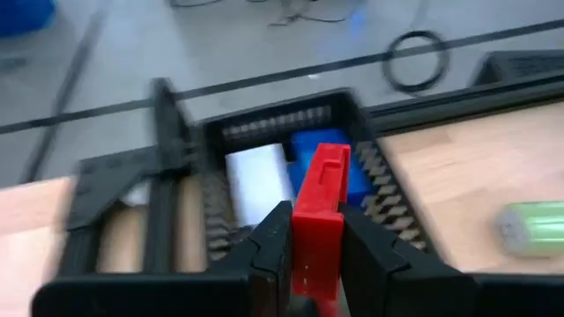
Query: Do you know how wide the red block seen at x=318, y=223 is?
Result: approximately 1.5 centimeters
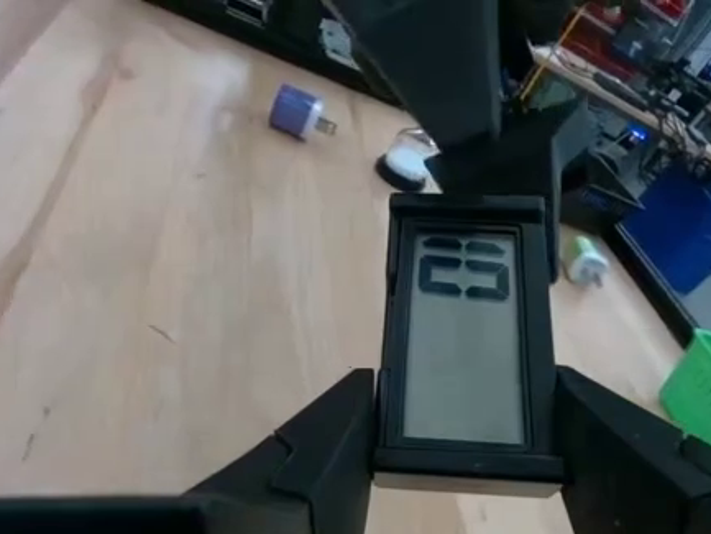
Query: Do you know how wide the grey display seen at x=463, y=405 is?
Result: approximately 2.1 centimeters
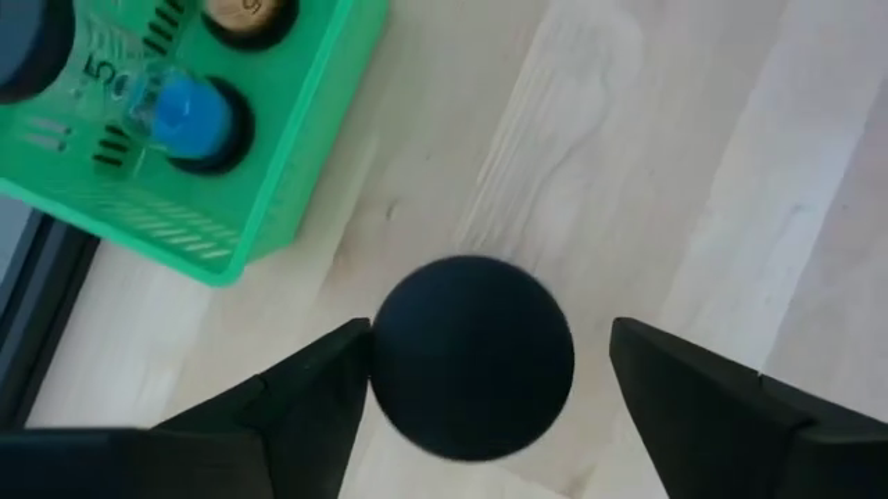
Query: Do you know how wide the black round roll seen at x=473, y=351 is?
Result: approximately 4.5 centimeters
